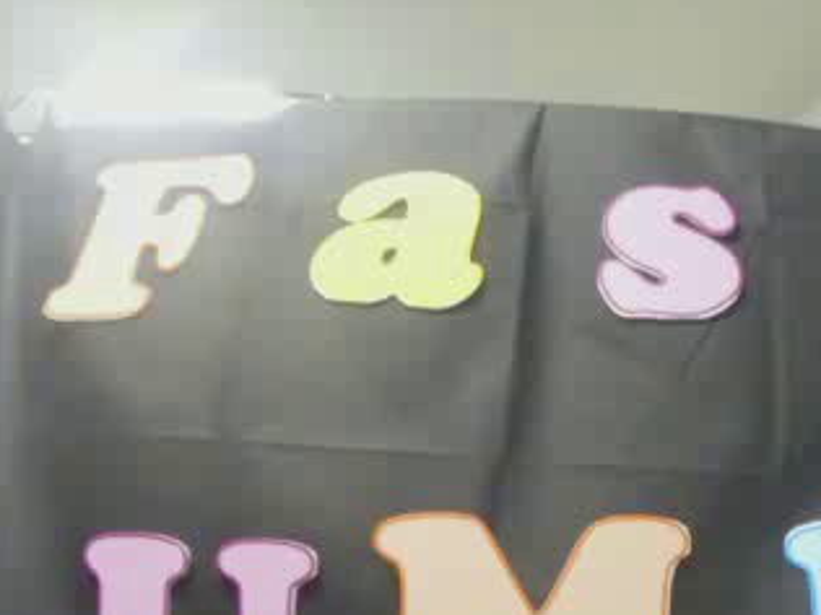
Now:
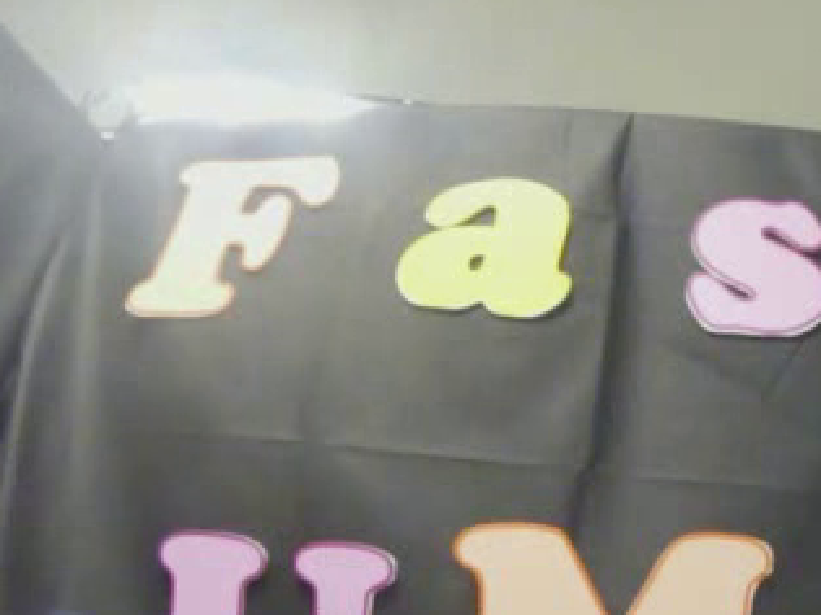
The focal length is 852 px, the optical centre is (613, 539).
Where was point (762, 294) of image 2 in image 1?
[673, 278]
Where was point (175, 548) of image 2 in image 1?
[99, 551]
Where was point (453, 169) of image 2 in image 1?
[366, 164]
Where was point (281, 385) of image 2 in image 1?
[199, 384]
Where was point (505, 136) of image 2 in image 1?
[418, 129]
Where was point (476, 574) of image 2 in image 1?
[396, 565]
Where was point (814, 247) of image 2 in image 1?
[725, 231]
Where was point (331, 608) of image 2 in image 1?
[255, 604]
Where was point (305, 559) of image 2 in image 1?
[227, 556]
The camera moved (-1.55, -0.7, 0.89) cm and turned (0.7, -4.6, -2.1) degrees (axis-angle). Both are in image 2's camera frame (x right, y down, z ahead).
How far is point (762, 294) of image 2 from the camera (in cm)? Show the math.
Same point in image 1: (673, 278)
Lens distortion: too large to triangulate
Estimated depth ≈ 101.8 cm
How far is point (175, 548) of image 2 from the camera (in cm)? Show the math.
Same point in image 1: (99, 551)
Lens distortion: too large to triangulate
Estimated depth ≈ 94.7 cm
